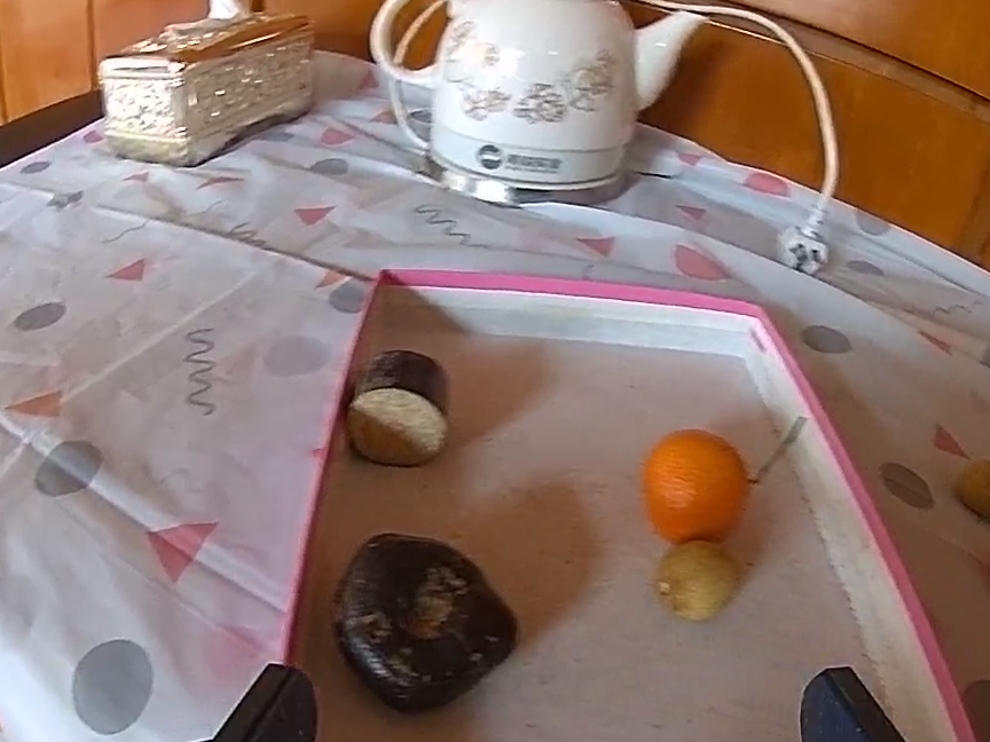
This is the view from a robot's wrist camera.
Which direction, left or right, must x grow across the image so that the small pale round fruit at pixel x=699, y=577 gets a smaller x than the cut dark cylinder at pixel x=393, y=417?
left
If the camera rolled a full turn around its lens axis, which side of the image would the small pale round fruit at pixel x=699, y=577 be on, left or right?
right
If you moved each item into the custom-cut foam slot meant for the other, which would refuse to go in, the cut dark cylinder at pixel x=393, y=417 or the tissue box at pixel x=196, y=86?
the tissue box
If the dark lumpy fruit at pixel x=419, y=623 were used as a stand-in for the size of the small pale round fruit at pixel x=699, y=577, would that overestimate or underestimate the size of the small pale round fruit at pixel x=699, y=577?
overestimate
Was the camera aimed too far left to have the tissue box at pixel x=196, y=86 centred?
no
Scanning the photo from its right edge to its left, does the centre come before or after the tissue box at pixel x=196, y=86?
before
